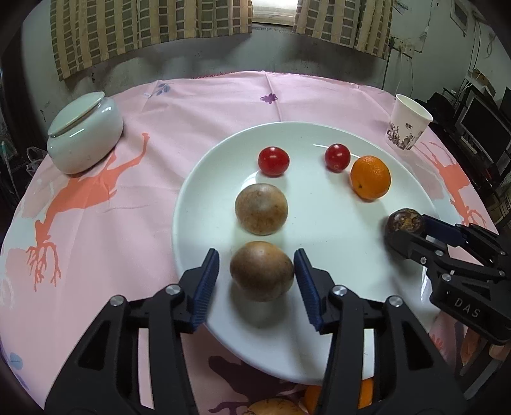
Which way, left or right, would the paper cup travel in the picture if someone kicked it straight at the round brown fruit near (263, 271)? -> Left.
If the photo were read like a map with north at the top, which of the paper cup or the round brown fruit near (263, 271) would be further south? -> The round brown fruit.
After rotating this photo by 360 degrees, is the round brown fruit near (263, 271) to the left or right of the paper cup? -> Left.
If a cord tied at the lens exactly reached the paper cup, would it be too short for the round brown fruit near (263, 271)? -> No.
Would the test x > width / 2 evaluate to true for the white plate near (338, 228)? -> Yes.
